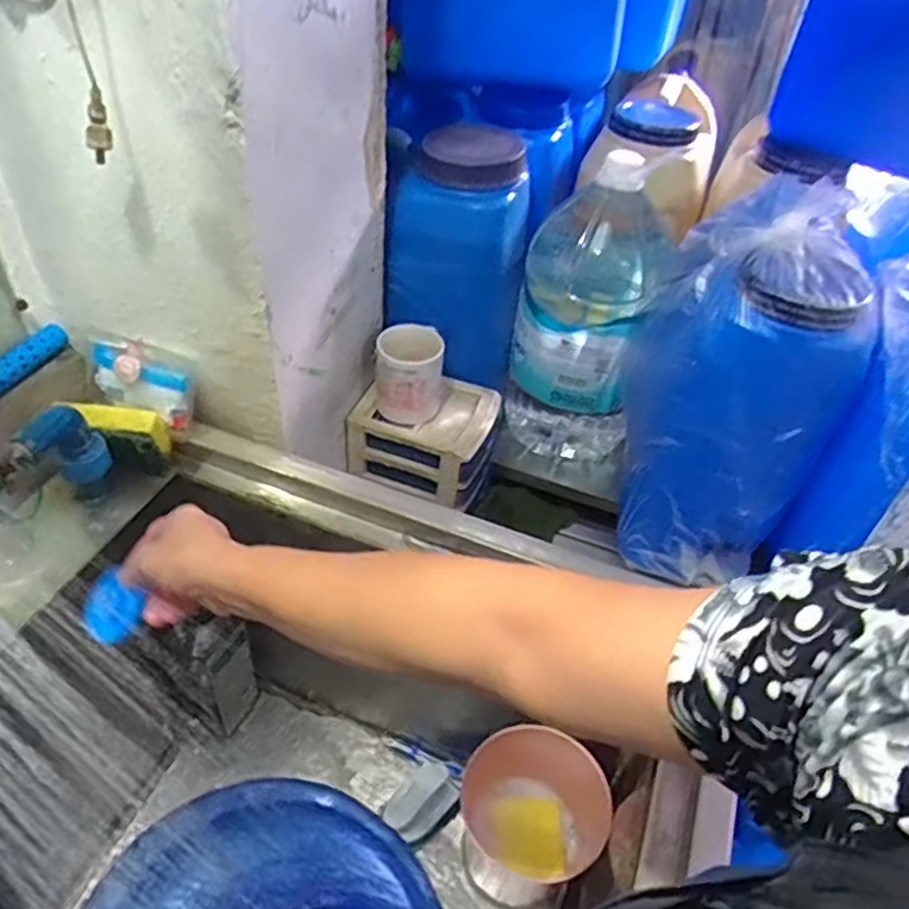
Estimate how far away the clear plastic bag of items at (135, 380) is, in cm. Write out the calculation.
Edges: (90, 357), (194, 402)
Real span: about 11.2 cm
Span in the image = sqrt((194 - 90)^2 + (402 - 357)^2) = 113 px
Focal length: about 730 px
Depth = focal length * real span / span in the image = 730 * 11.2 / 113 = 72.4 cm
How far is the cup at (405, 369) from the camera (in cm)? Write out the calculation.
Edges: (409, 323), (409, 427)
Real span: about 12.6 cm
Span in the image = 427 - 323 = 104 px
Depth = focal length * real span / span in the image = 730 * 12.6 / 104 = 88.4 cm
